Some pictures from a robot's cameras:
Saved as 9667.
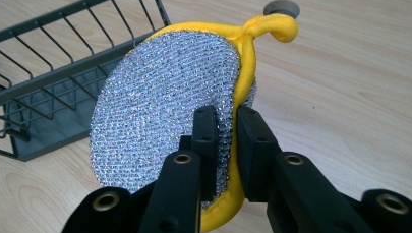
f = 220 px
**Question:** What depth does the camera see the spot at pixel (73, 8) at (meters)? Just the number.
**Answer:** 0.232

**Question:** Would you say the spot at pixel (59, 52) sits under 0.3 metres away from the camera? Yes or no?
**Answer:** no

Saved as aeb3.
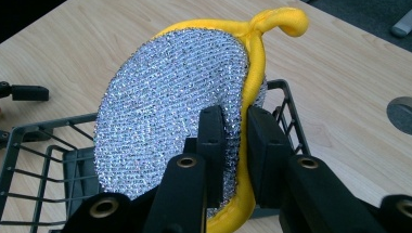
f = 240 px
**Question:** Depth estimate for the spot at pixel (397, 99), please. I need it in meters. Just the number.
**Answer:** 0.268

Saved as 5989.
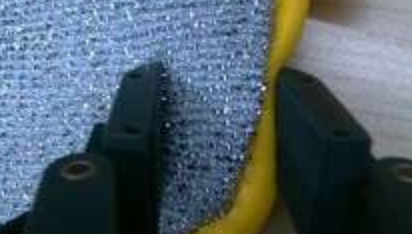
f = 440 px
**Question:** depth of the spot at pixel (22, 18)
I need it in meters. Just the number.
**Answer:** 0.104

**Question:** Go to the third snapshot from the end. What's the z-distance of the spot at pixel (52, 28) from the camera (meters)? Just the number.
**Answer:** 0.384

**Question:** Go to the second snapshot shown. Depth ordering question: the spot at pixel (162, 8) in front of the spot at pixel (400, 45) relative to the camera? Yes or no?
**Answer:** yes

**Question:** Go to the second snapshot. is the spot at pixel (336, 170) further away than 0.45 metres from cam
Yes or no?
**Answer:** no

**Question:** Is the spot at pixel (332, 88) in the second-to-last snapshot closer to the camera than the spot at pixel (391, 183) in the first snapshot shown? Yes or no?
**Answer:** no

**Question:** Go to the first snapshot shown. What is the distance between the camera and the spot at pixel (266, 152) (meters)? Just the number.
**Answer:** 0.073

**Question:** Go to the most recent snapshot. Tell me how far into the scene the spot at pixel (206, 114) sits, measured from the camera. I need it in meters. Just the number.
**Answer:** 0.092

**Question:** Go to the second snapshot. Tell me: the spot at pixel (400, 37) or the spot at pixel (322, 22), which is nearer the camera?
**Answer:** spot at pixel (322, 22)

